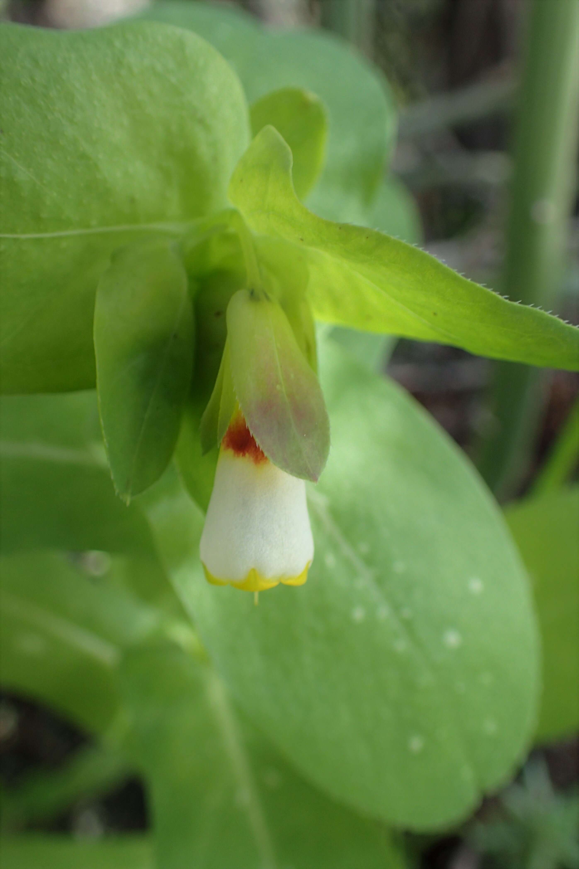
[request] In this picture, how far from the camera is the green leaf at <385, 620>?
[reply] It's about 9.1 cm away.
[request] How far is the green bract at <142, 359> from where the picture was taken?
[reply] The green bract at <142, 359> sits about 7.6 cm away.
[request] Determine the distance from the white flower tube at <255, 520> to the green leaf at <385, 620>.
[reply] Around 2.5 cm.
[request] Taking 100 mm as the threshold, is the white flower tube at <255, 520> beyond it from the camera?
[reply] No
